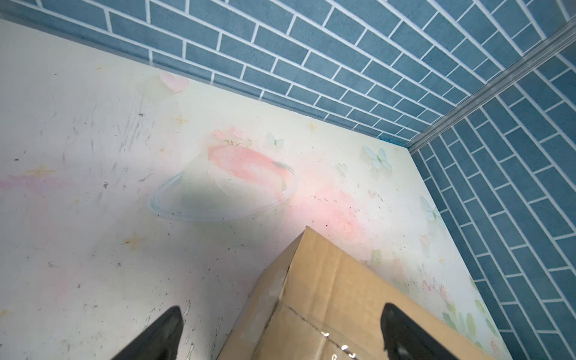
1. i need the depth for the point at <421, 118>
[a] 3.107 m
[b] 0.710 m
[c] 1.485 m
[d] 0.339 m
[b] 0.710 m
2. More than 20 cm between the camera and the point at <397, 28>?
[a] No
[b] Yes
[b] Yes
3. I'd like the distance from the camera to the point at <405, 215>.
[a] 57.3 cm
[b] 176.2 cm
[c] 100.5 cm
[a] 57.3 cm
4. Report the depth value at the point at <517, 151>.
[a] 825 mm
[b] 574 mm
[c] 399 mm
[b] 574 mm
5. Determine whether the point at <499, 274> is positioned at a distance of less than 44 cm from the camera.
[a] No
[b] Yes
[a] No
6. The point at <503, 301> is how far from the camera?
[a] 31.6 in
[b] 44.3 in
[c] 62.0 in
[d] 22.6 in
[d] 22.6 in
